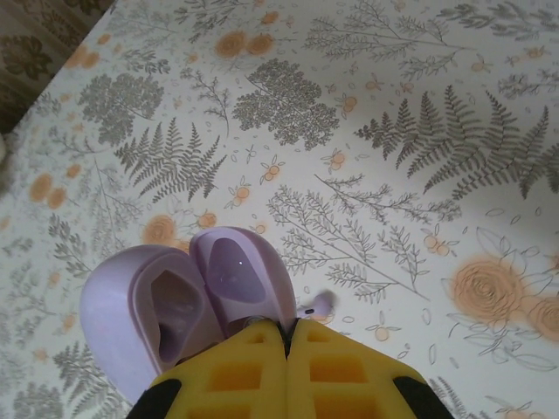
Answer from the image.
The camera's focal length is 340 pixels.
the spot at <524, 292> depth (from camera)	8.9 inches
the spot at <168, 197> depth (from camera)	14.1 inches
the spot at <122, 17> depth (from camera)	20.1 inches
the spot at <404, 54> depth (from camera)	12.6 inches
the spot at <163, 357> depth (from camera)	3.0 inches
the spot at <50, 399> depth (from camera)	12.8 inches
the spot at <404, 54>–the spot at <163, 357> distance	13.2 inches
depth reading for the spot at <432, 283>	9.7 inches
